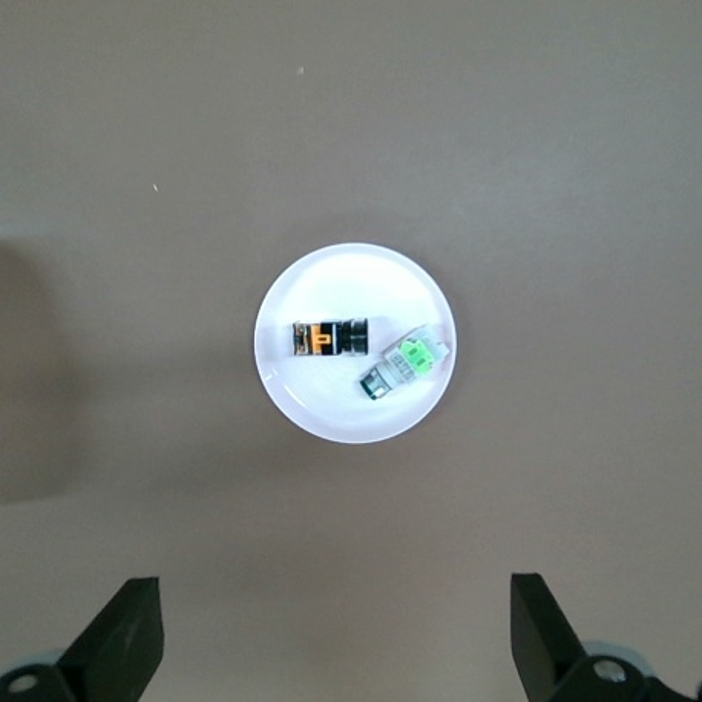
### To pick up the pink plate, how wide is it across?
roughly 185 millimetres

